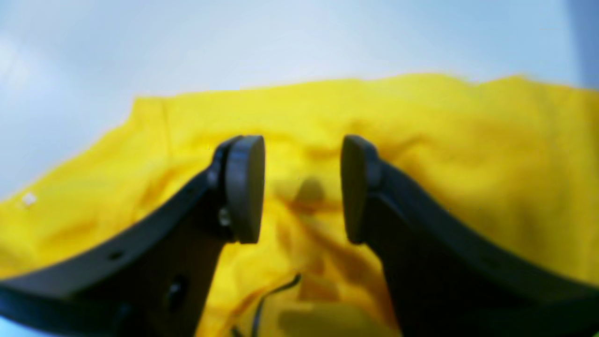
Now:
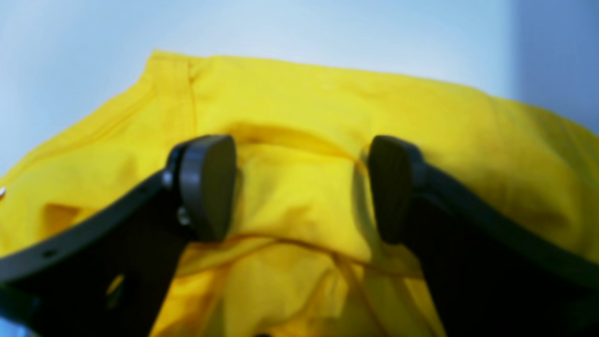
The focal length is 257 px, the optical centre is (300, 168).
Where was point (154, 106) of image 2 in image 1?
[292, 144]
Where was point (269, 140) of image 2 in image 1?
hidden
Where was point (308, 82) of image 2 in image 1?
[407, 137]
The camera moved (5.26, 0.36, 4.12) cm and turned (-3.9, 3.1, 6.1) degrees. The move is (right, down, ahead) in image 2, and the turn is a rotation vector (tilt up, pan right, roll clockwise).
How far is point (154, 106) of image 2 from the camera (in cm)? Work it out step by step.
Same point in image 1: (292, 144)
Lens distortion: small
Without the rotation = (292, 144) rotated by (3.9, -3.1, -6.1) degrees = (274, 128)
Shift in x = 274 - 154 = 120 px
Pixels from centre = 274 - 300 = -26 px
Depth = (focal length × move right - pixels from centre × move ahead) / shift = (257 × 5.26 - (-26) × 4.12) / 120 = (1351.82 - (-107.12)) / 120 = 1458.94 / 120 = 12.2 cm
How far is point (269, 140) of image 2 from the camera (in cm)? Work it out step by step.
Same point in image 1: hidden, so can't triangulate
Depth by eye ≈ 11.8 cm
